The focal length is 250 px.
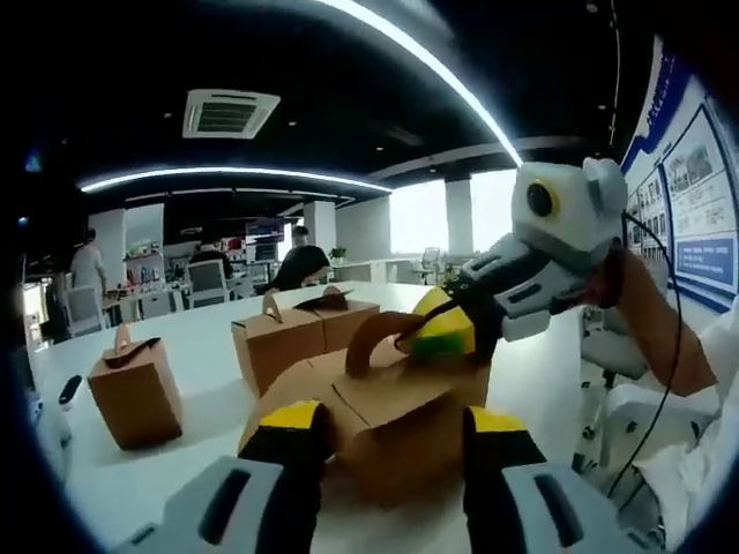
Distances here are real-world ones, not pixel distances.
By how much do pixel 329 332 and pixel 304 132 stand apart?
327.3cm

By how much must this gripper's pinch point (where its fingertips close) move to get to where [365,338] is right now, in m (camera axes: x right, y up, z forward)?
(-0.010, 0.026, 0.018)

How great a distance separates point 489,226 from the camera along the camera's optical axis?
161.42 inches

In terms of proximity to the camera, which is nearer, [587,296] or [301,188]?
[587,296]

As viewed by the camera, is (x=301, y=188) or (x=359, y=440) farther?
(x=301, y=188)

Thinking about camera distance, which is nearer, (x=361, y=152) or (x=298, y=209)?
(x=361, y=152)

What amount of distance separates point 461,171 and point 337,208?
3182 mm

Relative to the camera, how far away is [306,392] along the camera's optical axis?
0.406 feet

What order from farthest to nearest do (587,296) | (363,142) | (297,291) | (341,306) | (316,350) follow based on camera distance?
(363,142)
(297,291)
(341,306)
(316,350)
(587,296)

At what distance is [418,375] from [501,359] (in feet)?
0.805

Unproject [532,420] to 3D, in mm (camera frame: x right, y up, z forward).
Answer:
(141, -120, 183)

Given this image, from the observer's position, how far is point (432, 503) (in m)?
0.115

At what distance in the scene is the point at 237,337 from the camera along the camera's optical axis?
0.262m

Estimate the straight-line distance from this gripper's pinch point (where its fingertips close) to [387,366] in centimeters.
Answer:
2.3

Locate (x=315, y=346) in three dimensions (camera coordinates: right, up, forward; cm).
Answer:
(-8.4, -6.0, 27.7)

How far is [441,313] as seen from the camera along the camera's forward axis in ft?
0.513

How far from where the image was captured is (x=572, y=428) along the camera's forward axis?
0.502 ft

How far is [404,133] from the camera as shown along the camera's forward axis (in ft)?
9.628

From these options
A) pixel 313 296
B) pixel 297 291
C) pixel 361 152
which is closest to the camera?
pixel 313 296

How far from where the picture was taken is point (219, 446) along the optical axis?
0.154 m

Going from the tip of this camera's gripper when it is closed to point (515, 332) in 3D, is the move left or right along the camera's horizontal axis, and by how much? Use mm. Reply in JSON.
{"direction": "right", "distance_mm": 80}

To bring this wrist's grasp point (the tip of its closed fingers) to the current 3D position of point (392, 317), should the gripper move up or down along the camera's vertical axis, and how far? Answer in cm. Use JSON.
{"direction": "up", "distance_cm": 3.8}

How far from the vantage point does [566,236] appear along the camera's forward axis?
4.82 inches

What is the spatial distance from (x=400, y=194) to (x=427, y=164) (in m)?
1.258

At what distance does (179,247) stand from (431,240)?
18.686ft

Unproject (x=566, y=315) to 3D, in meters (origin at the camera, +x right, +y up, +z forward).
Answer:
(0.454, -0.048, 0.496)

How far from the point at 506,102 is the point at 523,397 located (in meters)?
3.155
